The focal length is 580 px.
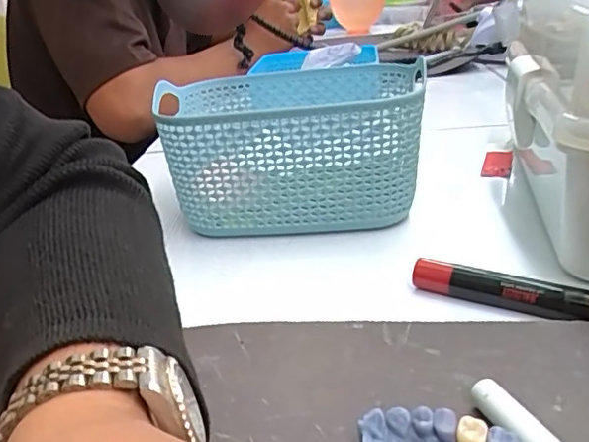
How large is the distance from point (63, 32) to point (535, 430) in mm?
662

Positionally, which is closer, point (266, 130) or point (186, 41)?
point (266, 130)

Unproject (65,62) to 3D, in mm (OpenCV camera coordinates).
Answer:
(-279, -193, 694)

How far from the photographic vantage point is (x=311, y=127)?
325 millimetres

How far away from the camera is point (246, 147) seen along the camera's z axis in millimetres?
334

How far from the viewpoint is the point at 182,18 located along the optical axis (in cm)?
108.5

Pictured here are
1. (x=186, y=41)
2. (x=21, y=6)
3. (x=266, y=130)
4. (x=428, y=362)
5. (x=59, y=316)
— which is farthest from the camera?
(x=186, y=41)

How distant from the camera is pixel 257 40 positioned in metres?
0.79

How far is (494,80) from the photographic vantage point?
76.7 cm

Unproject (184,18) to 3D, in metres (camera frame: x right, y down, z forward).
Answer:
(-0.207, -0.382, 1.083)

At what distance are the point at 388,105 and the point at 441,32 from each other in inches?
25.76

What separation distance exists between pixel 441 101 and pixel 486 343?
1.948 ft

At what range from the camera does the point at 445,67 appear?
2.629 ft

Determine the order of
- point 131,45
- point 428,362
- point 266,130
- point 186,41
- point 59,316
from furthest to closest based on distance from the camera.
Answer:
1. point 186,41
2. point 131,45
3. point 266,130
4. point 428,362
5. point 59,316

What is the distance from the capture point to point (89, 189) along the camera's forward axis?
0.26 metres

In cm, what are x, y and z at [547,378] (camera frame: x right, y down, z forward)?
(9.7, 6.0, 22.5)

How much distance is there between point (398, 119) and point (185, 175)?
5.15 inches

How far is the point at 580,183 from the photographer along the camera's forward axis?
0.913 ft

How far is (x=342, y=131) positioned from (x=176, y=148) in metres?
0.10

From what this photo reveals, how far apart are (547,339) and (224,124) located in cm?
19.6

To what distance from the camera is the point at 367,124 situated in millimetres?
324

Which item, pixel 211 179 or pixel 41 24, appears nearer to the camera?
pixel 211 179

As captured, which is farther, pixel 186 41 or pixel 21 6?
pixel 186 41
